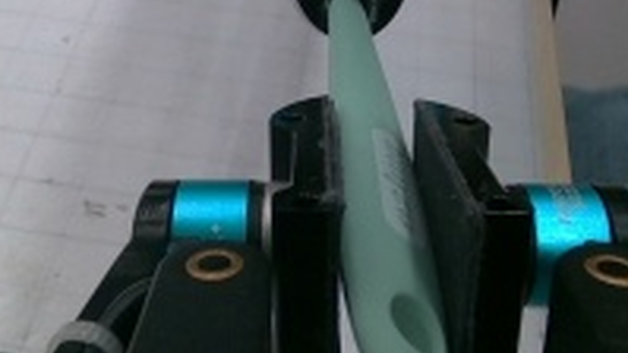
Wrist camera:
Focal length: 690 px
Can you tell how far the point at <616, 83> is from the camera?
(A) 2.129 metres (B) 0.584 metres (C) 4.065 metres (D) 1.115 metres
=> D
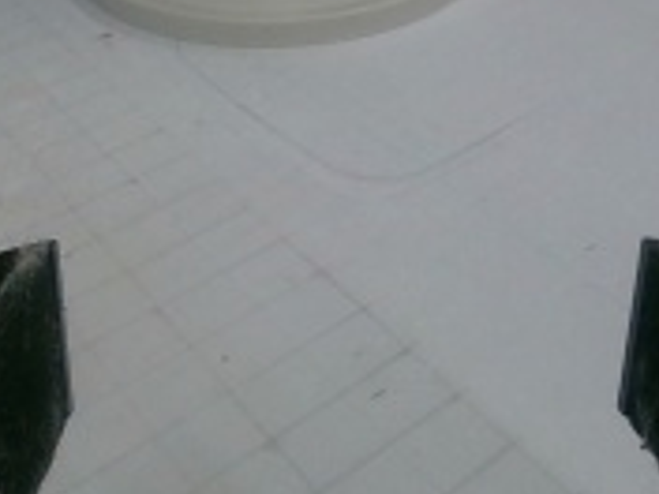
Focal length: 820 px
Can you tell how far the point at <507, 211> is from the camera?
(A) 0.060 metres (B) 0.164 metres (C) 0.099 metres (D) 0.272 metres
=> D
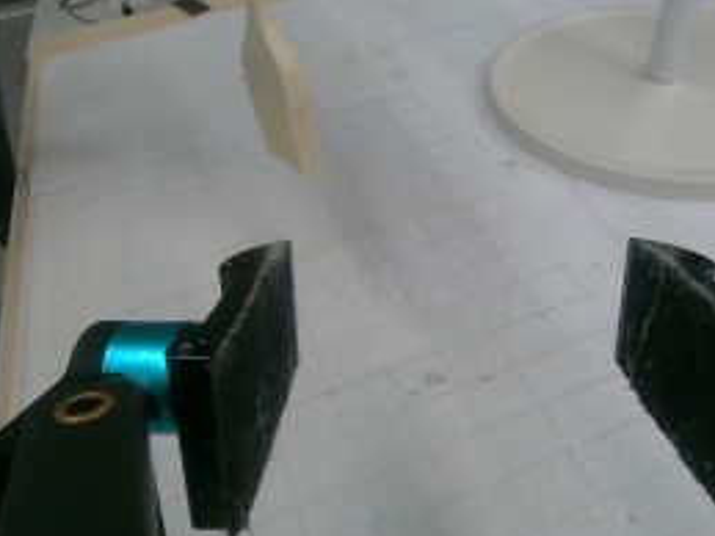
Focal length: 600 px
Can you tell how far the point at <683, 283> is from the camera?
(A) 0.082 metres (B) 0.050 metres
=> A
